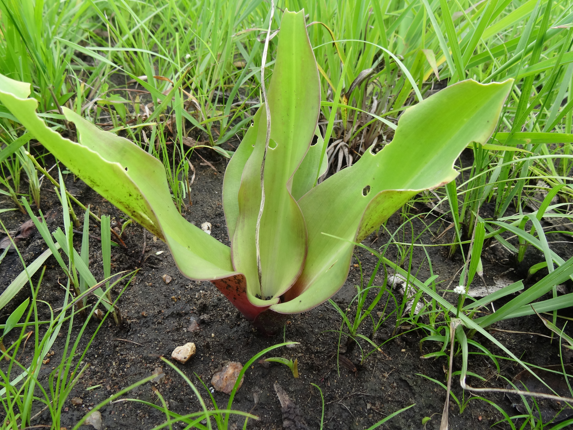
hey which is further back, the broad green leaf @ (x=279, y=170) or the spot at (x=27, y=111)
[A] the spot at (x=27, y=111)
[B] the broad green leaf @ (x=279, y=170)
[B] the broad green leaf @ (x=279, y=170)
How far does the camera sit from the curved dry stem @ (x=267, y=108)?
[A] 41.4cm
[B] 28.8cm
[B] 28.8cm
Looking at this photo, is the spot at (x=393, y=355) or the spot at (x=150, y=174) farther from where the picture was taken?
[A] the spot at (x=150, y=174)
[B] the spot at (x=393, y=355)
[B] the spot at (x=393, y=355)
the spot at (x=425, y=142) further than 47cm from cam
[A] Yes
[B] No
[B] No
